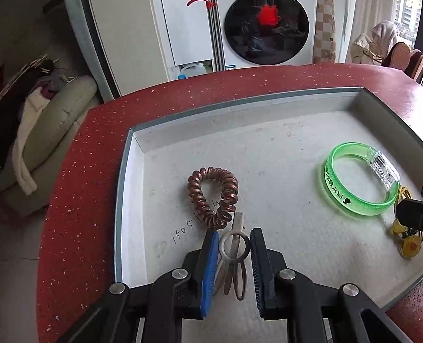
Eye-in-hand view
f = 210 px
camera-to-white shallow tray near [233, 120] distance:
212 millimetres
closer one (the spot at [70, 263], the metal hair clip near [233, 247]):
The metal hair clip near [233, 247]
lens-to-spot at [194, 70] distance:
1143 millimetres
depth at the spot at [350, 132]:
193 millimetres
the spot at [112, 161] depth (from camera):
230 millimetres
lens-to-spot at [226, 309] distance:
110 millimetres
